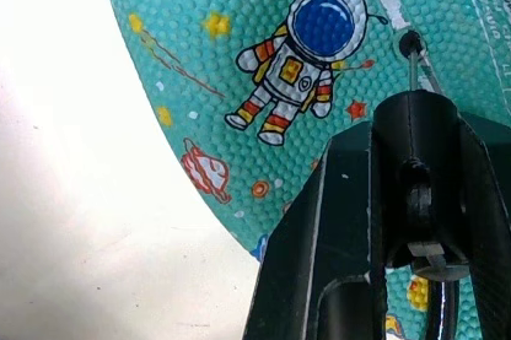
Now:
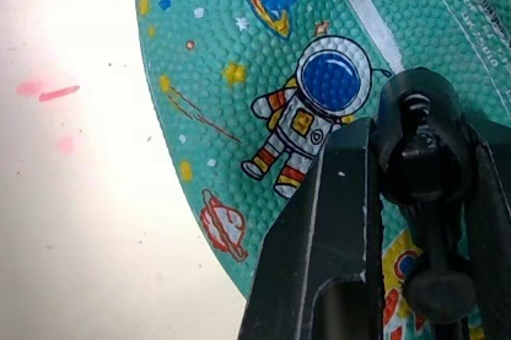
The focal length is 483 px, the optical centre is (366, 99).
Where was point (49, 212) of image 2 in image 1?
[44, 125]
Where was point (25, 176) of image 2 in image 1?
[12, 83]
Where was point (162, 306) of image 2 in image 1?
[168, 223]
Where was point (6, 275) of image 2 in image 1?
[7, 186]
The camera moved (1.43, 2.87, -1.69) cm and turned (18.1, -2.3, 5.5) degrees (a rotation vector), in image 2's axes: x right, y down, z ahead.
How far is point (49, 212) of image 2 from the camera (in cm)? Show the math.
In image 1: (44, 125)
Lens distortion: too large to triangulate
Estimated depth ≈ 17.2 cm
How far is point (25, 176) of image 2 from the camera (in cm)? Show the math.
In image 1: (12, 83)
Lens distortion: too large to triangulate
Estimated depth ≈ 17.6 cm
